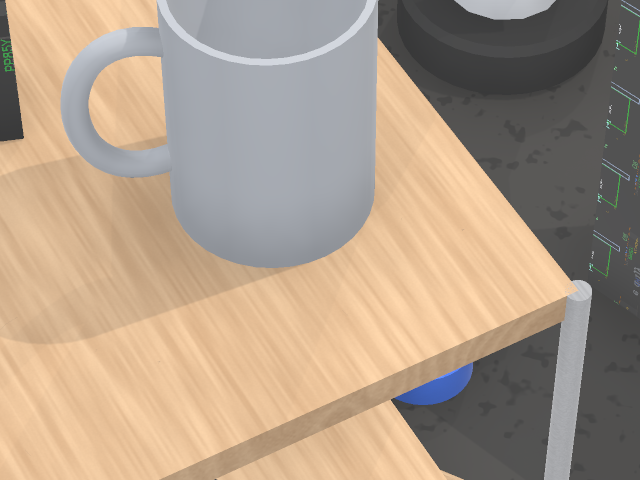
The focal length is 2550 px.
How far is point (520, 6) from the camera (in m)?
1.279
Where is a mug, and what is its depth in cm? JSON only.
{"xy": [251, 121], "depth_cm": 86.6}
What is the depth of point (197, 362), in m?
0.899
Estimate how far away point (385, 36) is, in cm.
132.7
